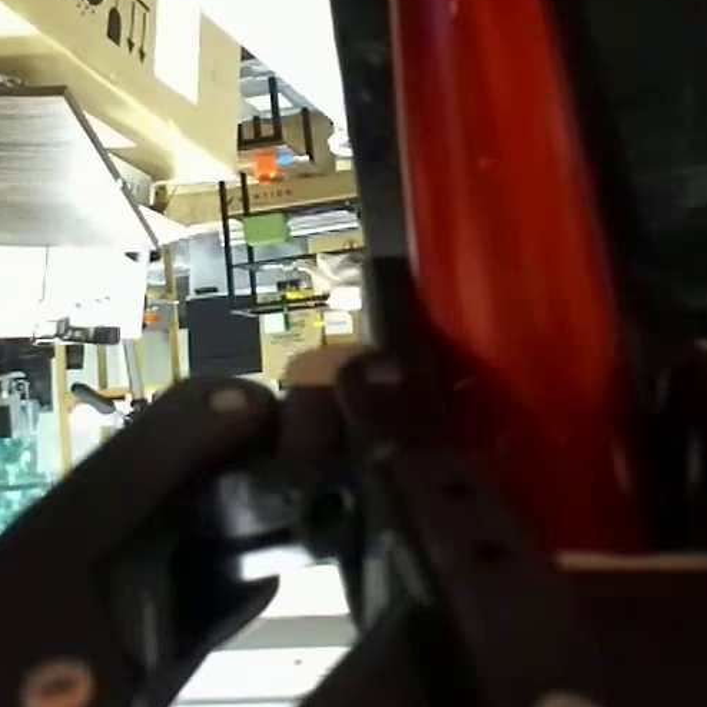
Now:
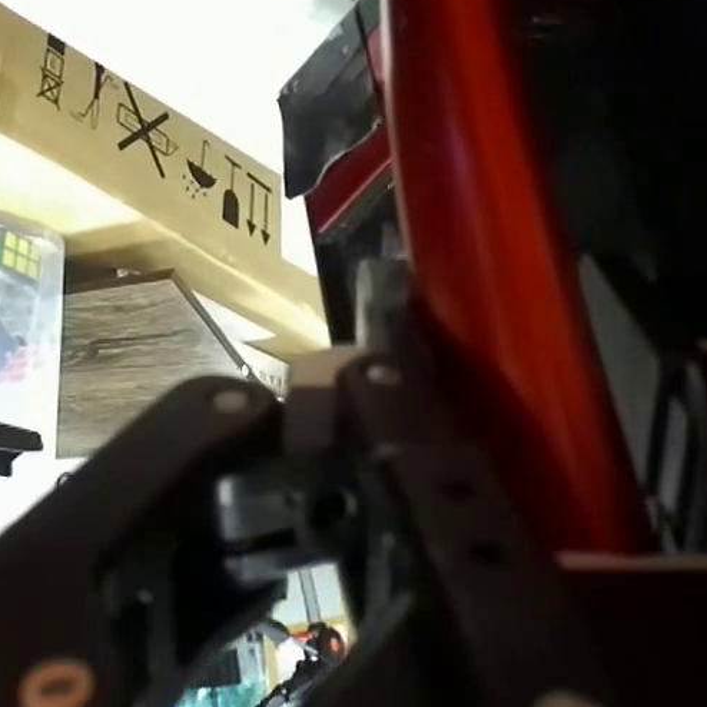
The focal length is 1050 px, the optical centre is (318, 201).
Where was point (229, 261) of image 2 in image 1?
[110, 78]
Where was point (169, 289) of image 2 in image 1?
[59, 105]
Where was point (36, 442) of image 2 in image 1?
out of view
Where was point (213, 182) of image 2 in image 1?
[101, 0]
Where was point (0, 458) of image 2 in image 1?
out of view
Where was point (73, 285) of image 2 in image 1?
out of view
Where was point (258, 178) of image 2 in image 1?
out of view
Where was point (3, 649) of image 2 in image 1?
on the gripper
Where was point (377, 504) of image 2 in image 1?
on the gripper
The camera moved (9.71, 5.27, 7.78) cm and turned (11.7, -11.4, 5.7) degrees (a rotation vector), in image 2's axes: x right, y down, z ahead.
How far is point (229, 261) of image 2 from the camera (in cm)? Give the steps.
Match in image 1: (110, 78)
Lens distortion: small
Corrected for the turn = (110, 78) rotated by (-11.7, 11.4, -5.7) degrees = (322, 304)
Shift in x = 322 - 229 = 93 px
Pixels from centre = 322 - 318 = 4 px
Depth = (focal length · move right - pixels from centre · move ahead) / shift = (1050 · 9.71 - 4 · 7.78) / 93 = (10195.5 - 31.12) / 93 = 10164.38 / 93 = 109.3 cm
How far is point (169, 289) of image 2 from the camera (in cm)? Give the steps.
Match in image 1: (59, 105)
Lens distortion: small
Corrected for the turn = (59, 105) rotated by (-11.7, 11.4, -5.7) degrees = (275, 336)
Shift in x = 275 - 169 = 106 px
Pixels from centre = 275 - 318 = -43 px
Depth = (focal length · move right - pixels from centre · move ahead) / shift = (1050 · 9.71 - (-43) · 7.78) / 106 = (10195.5 - (-334.54)) / 106 = 10530.04 / 106 = 99.3 cm
